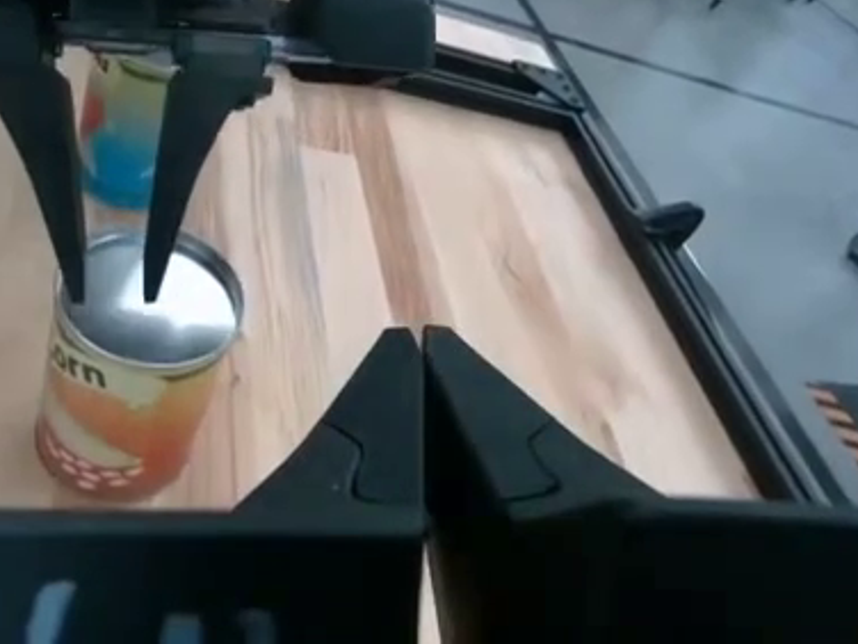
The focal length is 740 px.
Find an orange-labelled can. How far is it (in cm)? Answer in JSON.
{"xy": [133, 371], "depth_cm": 24.5}
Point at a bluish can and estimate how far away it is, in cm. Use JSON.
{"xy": [124, 145], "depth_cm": 39.3}
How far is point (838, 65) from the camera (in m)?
4.492
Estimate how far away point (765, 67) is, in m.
3.984
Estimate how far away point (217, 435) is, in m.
0.340
